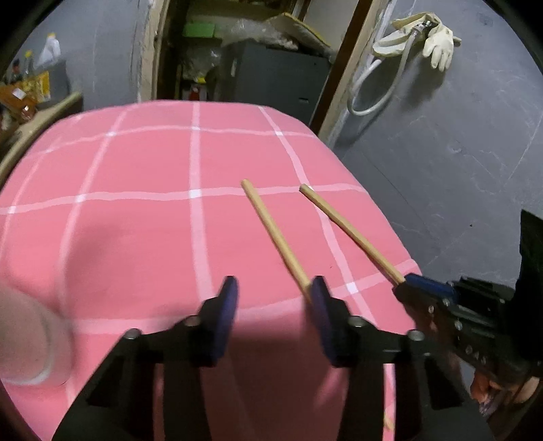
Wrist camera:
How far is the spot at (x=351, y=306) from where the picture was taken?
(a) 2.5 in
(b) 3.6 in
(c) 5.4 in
c

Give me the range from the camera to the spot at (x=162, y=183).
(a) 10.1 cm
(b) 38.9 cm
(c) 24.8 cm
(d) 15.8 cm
d

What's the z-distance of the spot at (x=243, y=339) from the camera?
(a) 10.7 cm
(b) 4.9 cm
a

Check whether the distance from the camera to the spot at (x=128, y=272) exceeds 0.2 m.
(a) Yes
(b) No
b

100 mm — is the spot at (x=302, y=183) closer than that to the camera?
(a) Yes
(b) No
b

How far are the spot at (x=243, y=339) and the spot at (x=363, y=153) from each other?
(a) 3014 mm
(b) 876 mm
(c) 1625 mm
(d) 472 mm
b

